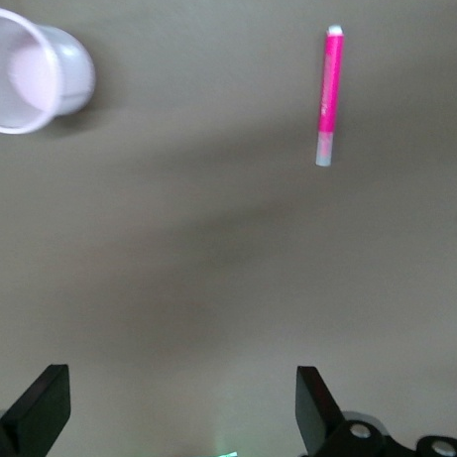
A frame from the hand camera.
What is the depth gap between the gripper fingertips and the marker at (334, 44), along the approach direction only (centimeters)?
21.1 cm
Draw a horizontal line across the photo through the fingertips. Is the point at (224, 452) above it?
no
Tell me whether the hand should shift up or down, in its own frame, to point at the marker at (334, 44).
up
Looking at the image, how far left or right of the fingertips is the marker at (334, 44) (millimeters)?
right: 128 mm
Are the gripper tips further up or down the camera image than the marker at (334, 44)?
down
